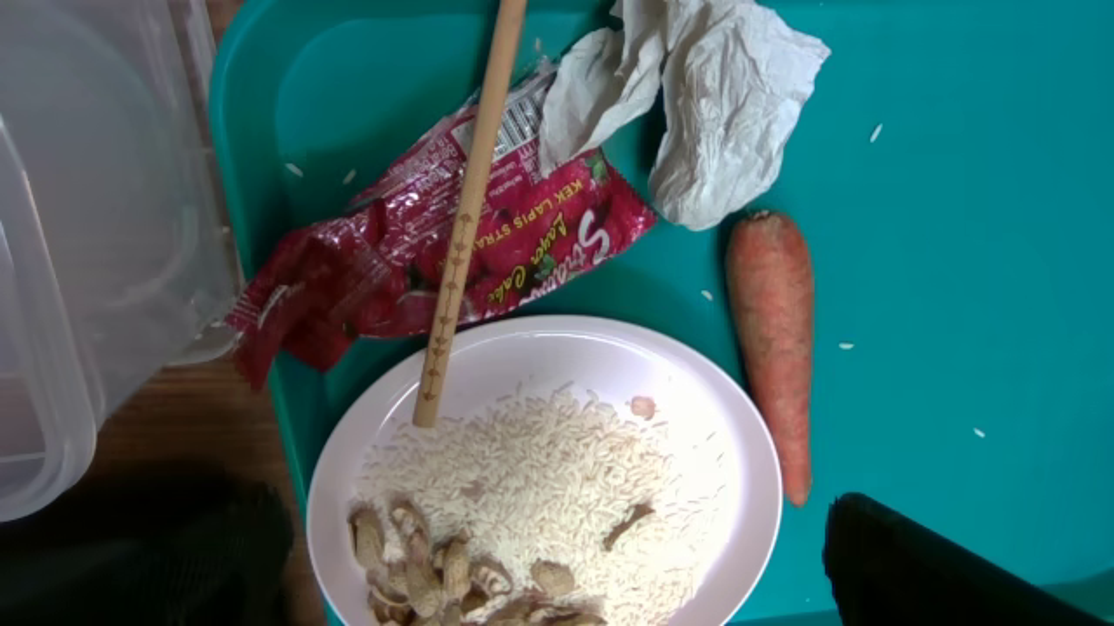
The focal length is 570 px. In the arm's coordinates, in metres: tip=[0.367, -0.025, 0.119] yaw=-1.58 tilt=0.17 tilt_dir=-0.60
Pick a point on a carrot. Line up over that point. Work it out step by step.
Carrot: pixel (768, 251)
Spot straight below the gripper: (527, 322)
Gap right in the picture: about 0.080 m
Gap up in the picture: about 0.024 m
Picture right, in the arm's axes = (cos(yaw), sin(yaw)) = (cos(-1.58), sin(-1.58)) = (-0.009, -1.000)
Picture up, in the arm's axes = (-sin(yaw), cos(yaw)) = (1.000, -0.009)
Move = gap right * picture right + gap up * picture up = 0.080 * (-0.009, -1.000) + 0.024 * (1.000, -0.009) = (0.023, -0.080) m
Target = tip + move = (0.367, -0.025) + (0.023, -0.080) = (0.390, -0.105) m
Distance to move = sqrt(0.023^2 + (-0.080)^2) = 0.083 m
Lined up to begin with (within 0.02 m)? 0.083 >= 0.02, so no
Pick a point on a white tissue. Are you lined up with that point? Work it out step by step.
White tissue: pixel (744, 61)
Spot straight below the gripper: (527, 322)
Gap right in the picture: about 0.051 m
Gap up in the picture: about 0.078 m
Picture right, in the arm's axes = (cos(yaw), sin(yaw)) = (cos(-1.58), sin(-1.58)) = (-0.009, -1.000)
Picture up, in the arm's axes = (-sin(yaw), cos(yaw)) = (1.000, -0.009)
Move = gap right * picture right + gap up * picture up = 0.051 * (-0.009, -1.000) + 0.078 * (1.000, -0.009) = (0.078, -0.052) m
Target = tip + move = (0.367, -0.025) + (0.078, -0.052) = (0.445, -0.077) m
Distance to move = sqrt(0.078^2 + (-0.052)^2) = 0.094 m
Lined up (within 0.02 m)? 0.094 >= 0.02, so no
